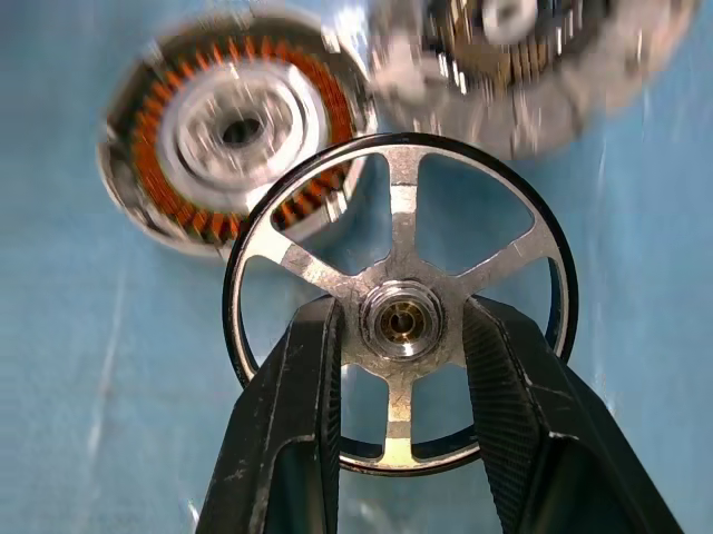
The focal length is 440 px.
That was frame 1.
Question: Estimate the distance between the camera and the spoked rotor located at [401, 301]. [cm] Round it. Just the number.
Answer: 10

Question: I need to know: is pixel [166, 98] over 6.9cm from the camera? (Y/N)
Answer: Y

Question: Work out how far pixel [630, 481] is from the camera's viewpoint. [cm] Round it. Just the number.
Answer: 5

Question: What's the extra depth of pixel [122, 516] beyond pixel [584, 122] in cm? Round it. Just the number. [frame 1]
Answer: 4

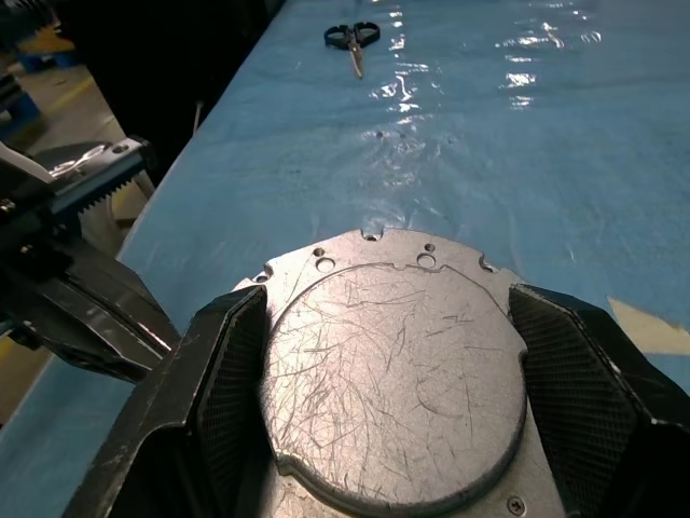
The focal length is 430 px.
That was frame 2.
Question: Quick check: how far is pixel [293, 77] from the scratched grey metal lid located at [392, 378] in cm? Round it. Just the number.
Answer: 45

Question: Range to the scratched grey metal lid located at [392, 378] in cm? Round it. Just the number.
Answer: 8

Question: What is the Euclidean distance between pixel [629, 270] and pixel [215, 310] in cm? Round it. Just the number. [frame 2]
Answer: 20

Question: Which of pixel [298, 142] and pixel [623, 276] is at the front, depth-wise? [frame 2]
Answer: pixel [623, 276]

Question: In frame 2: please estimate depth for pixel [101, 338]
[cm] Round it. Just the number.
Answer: 12

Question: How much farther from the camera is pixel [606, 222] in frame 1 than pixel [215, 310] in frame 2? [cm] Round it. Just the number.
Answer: 9

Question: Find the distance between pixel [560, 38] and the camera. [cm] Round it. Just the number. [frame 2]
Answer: 44

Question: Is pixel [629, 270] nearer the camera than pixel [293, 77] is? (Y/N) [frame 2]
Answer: Y

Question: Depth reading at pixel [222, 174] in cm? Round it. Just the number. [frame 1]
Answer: 15

